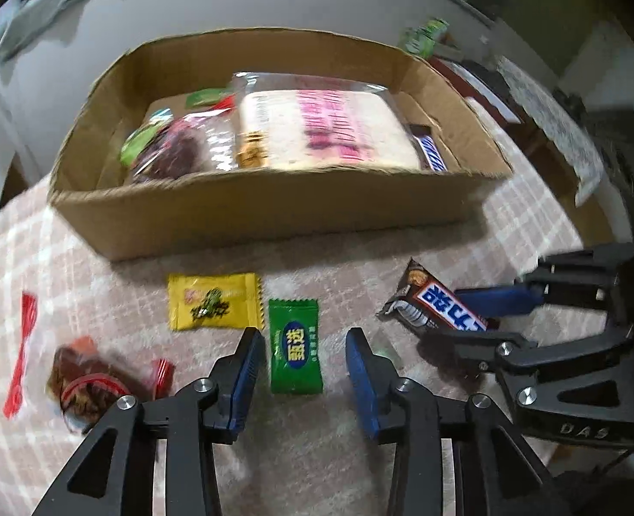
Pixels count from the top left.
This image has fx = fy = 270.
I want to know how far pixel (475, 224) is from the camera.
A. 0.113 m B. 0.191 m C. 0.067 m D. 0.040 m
B. 0.191 m

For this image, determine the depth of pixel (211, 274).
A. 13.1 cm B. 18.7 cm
A. 13.1 cm

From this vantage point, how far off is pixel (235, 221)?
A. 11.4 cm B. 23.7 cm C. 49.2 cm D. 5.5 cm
A. 11.4 cm

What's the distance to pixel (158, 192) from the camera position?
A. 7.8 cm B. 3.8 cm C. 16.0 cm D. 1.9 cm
A. 7.8 cm

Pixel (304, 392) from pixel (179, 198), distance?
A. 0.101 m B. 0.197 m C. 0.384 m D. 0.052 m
A. 0.101 m

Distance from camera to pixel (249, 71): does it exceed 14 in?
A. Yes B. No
B. No

